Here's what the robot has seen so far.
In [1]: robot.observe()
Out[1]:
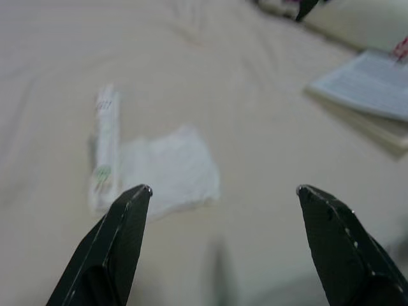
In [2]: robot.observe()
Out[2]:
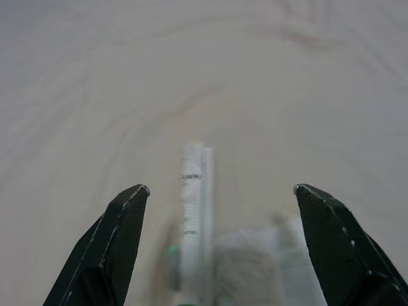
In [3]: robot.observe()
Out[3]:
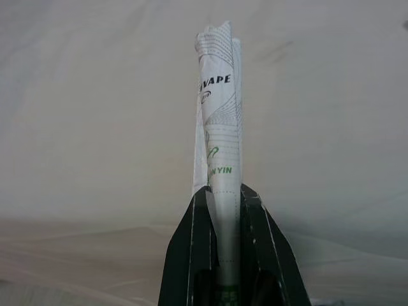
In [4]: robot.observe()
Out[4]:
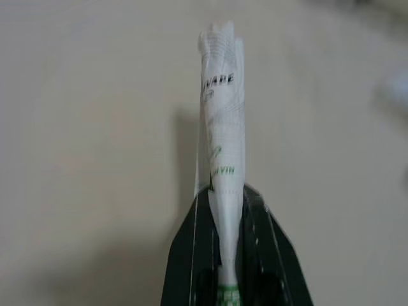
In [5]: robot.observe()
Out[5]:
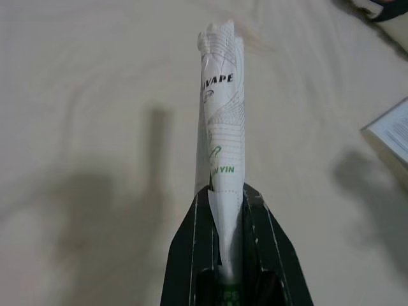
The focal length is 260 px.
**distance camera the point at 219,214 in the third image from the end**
8.5 cm

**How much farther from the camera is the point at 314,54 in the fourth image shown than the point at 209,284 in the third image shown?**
24.1 cm

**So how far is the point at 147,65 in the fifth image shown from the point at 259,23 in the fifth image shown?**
17.7 cm

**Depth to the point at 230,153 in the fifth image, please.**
8.9 cm

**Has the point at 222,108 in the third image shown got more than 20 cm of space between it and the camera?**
Nope

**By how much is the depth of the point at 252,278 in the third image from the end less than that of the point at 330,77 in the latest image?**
28.0 cm

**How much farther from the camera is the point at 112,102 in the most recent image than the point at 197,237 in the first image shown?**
5.4 cm

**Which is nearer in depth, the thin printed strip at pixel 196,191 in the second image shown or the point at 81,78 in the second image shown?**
The thin printed strip at pixel 196,191 in the second image shown

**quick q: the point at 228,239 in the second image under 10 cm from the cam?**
Nope

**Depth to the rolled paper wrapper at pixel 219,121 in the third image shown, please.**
10.1 cm

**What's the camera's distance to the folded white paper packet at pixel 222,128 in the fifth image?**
9.5 cm

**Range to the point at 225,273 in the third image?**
7.9 cm

